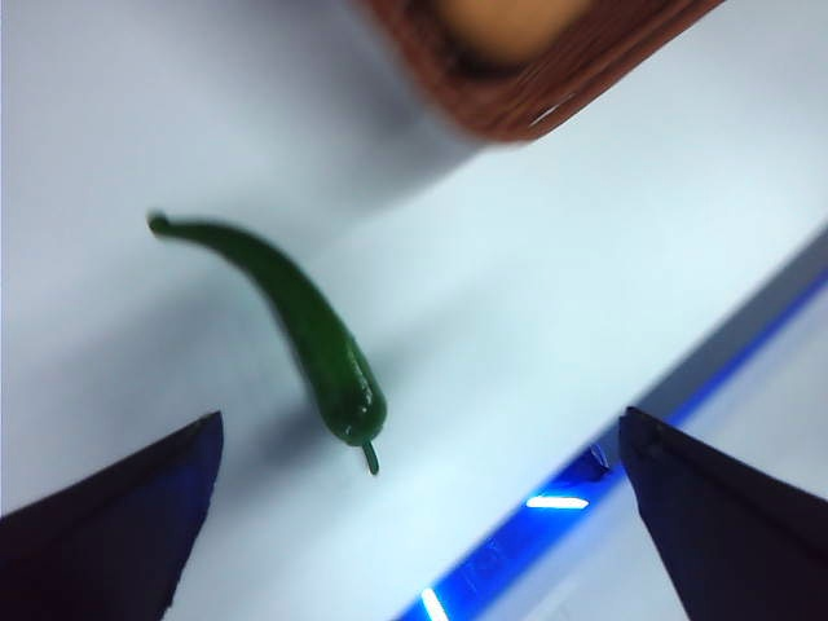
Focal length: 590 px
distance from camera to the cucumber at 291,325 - 28.7 cm
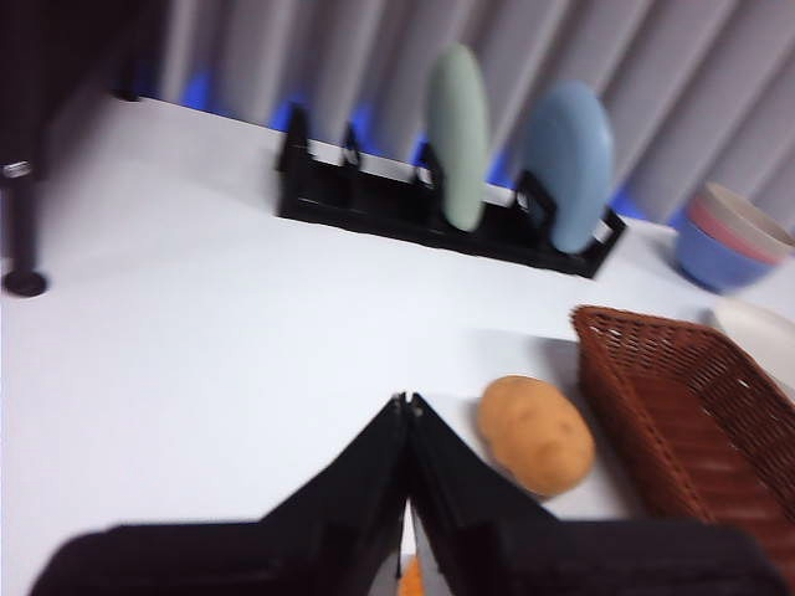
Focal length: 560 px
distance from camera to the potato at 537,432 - 36.7 cm
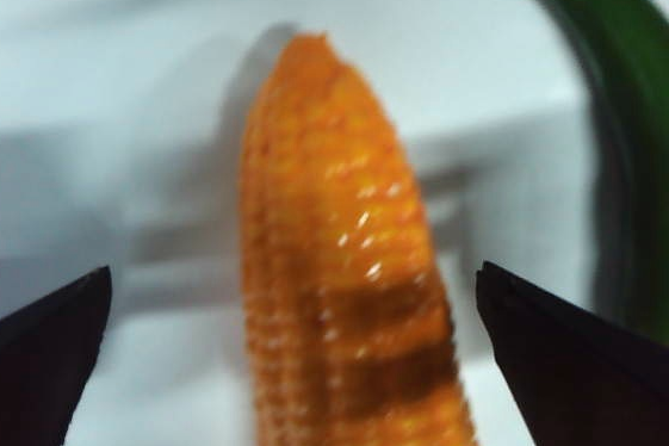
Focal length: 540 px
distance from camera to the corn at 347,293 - 10.8 cm
